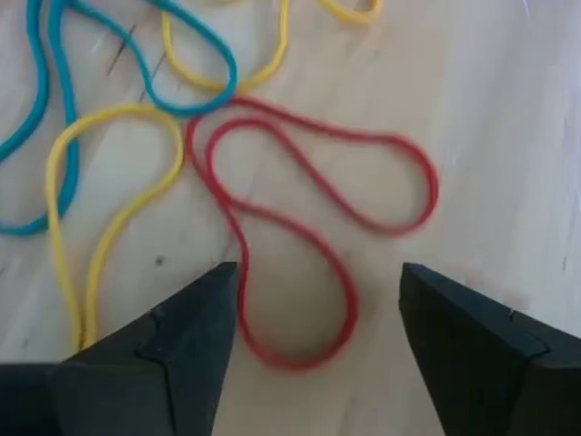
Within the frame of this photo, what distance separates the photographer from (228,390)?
98mm

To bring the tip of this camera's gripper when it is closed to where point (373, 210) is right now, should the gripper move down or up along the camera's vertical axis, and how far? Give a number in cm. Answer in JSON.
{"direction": "up", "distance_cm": 2.0}

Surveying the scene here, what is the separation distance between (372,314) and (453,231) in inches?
1.30

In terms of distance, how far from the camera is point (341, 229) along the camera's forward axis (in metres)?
0.108

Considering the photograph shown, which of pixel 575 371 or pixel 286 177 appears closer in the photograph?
pixel 575 371

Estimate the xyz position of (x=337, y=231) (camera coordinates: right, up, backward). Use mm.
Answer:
(13, -4, -108)

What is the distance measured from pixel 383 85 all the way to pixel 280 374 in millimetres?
86

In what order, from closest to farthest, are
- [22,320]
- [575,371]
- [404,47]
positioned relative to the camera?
[575,371] → [22,320] → [404,47]

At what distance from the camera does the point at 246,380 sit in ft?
0.325

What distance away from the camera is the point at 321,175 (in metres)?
0.110

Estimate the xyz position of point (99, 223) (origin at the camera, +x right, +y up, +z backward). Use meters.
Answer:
(-0.049, -0.001, -0.102)

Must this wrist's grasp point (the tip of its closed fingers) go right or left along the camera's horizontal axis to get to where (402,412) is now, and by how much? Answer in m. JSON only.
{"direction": "right", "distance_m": 0.019}

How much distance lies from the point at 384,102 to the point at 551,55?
0.193ft

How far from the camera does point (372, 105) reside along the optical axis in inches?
4.52

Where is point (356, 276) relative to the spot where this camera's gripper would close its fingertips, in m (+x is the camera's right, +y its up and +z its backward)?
(0.008, 0.002, 0.003)

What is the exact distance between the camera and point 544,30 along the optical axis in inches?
4.94

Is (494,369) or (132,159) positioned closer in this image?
(494,369)

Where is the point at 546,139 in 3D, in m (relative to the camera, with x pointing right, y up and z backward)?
(0.078, 0.024, -0.119)

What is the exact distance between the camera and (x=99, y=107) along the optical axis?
10.7 centimetres

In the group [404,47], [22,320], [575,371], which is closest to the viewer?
[575,371]

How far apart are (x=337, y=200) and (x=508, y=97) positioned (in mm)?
64

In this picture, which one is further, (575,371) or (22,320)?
(22,320)

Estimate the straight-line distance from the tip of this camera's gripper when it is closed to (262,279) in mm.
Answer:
19

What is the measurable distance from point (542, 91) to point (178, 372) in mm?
130

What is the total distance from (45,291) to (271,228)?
0.059 m

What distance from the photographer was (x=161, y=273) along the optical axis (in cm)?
10.1

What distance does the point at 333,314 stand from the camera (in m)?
0.104
